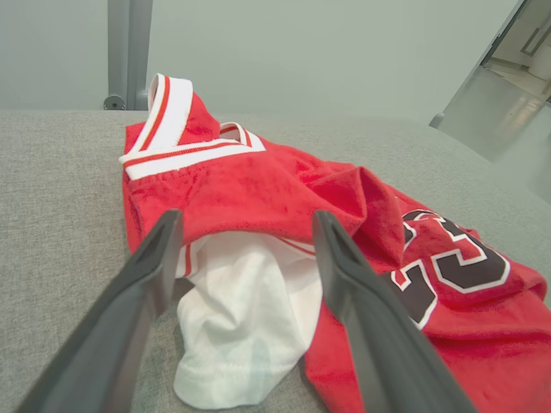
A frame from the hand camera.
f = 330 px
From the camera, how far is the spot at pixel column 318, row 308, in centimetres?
Somewhere near 16.7 centimetres.
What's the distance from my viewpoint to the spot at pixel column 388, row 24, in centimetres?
Its depth is about 78.2 centimetres.
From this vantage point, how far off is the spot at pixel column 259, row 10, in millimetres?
Maybe 611 millimetres.
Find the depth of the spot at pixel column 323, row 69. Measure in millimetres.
Somewhere near 782 millimetres.
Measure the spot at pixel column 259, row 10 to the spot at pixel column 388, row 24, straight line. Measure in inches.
They're about 13.5 inches apart.
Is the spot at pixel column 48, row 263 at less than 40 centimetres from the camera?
Yes
